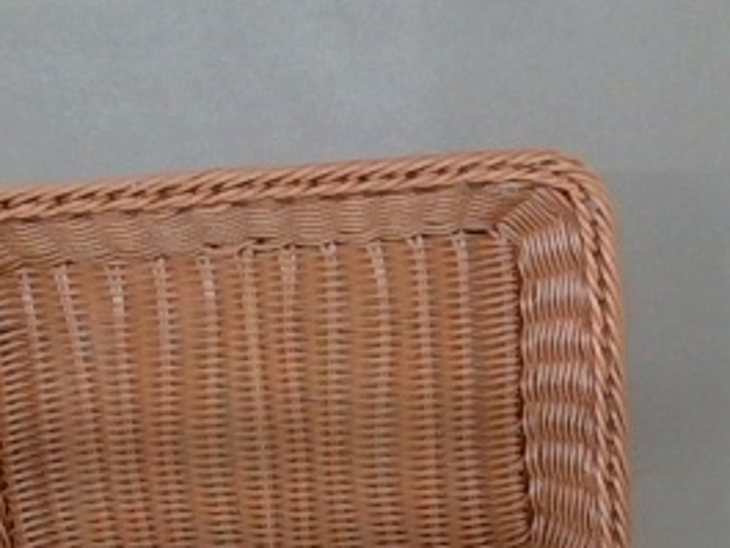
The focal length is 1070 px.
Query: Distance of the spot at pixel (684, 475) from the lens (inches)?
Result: Maybe 22.3 in.
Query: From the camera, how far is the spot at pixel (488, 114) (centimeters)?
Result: 54.5 cm.
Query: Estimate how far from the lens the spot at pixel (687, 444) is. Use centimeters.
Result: Around 56.4 cm.
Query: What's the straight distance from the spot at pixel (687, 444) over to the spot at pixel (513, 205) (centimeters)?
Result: Best guess: 16.3 cm.
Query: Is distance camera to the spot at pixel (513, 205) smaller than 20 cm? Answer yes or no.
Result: No.
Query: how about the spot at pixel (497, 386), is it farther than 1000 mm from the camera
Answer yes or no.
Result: No.
